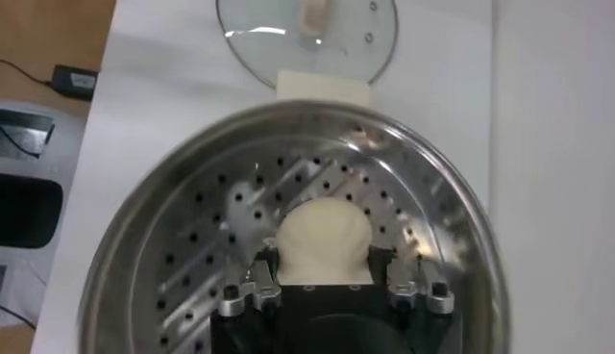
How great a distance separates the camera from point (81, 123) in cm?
84.7

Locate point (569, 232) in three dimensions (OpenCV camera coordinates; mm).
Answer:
(343, 65, 414)

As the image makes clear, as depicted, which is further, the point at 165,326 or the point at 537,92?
the point at 537,92

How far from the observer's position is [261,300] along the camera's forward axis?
5.83 inches

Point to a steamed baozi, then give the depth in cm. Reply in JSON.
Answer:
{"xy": [323, 231], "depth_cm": 22.1}

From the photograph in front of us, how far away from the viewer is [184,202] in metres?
0.265

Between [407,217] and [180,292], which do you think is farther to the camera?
[407,217]

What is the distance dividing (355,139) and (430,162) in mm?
67

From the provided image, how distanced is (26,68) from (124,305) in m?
1.178

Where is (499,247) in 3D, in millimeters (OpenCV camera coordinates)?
(152, 52, 252)

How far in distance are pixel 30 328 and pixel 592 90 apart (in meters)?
1.483

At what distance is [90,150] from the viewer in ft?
1.276

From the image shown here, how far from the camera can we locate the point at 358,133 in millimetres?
271

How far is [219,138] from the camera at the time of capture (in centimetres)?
24.5

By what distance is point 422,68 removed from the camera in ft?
1.590

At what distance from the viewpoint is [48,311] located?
0.358 meters

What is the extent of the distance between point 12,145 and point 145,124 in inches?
26.71

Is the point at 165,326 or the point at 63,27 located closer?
the point at 165,326
